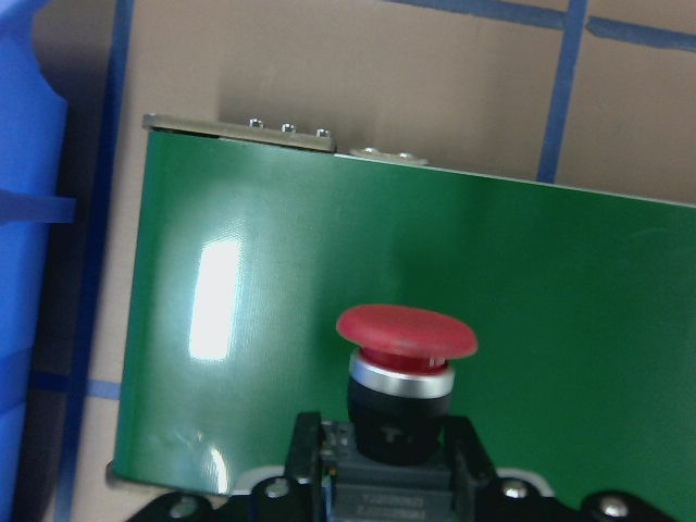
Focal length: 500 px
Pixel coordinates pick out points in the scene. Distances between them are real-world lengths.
Say how far the point at (484, 246) is from the point at (597, 177).
=> 11.3cm.
Answer this for the image: the point at (138, 352) closer to the camera than the point at (144, 41)? Return a boolean.
=> True
I want the one farther from the camera, the point at (597, 177) or the point at (484, 246).
=> The point at (597, 177).
what is distance of the point at (517, 204) to the camera
=> 20.2cm.
Going by depth from the camera, is the point at (626, 138) the nearer one relative to the point at (199, 302)? Return a boolean.
=> False
Give me the direct distance from the point at (199, 302) to the point at (626, 138).
=> 23.7cm.
How long would a straight line from the point at (144, 41) to the point at (138, 352) be?
=> 17.0cm.
